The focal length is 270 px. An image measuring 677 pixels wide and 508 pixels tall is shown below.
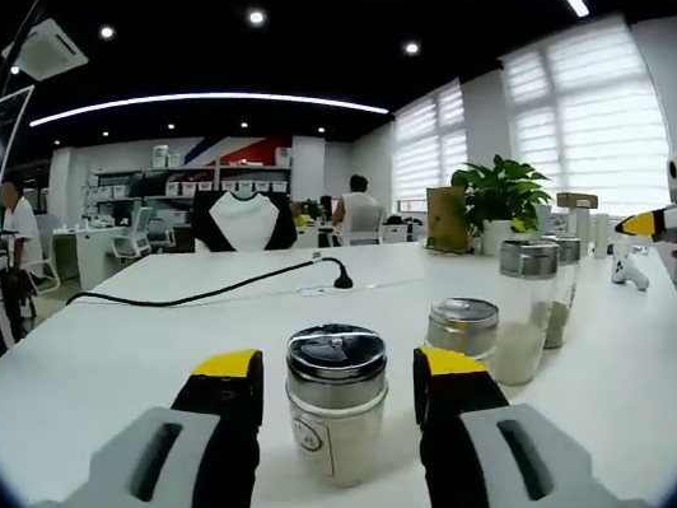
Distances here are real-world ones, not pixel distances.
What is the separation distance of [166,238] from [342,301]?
4002mm

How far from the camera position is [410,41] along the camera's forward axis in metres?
2.259

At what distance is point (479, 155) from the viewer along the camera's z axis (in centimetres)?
252.6

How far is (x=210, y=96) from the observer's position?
286.2cm

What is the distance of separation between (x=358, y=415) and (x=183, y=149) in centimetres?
558.8

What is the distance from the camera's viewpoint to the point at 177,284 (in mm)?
480

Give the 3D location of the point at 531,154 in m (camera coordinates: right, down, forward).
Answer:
(1.848, -0.909, 1.938)

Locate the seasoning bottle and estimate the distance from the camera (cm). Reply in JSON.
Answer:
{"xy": [336, 405], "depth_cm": 9.3}

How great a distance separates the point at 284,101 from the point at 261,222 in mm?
3824

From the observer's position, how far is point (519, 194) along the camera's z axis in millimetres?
724

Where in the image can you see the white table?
(103, 363)

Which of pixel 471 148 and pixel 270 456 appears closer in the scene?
pixel 270 456

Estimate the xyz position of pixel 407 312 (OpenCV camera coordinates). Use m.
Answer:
(0.101, 0.087, 0.378)

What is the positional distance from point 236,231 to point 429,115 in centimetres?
339.4

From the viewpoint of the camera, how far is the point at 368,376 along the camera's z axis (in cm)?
9.5

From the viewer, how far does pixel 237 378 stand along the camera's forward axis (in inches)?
3.25

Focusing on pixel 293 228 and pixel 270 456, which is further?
pixel 293 228

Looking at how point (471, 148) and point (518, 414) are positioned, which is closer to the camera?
point (518, 414)

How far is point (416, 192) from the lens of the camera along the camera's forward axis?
12.333 feet
